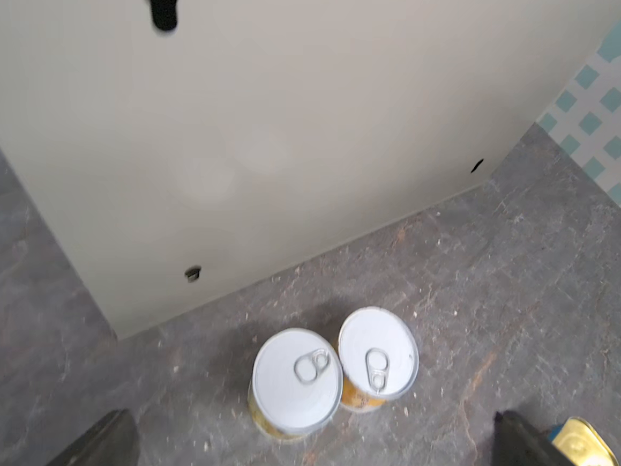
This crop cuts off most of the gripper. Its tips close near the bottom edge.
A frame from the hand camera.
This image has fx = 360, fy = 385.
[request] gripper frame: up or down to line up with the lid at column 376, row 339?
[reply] It's down.
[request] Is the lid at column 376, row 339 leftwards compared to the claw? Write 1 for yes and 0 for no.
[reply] 0
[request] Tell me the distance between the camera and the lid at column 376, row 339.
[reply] Looks like 32.8 centimetres.
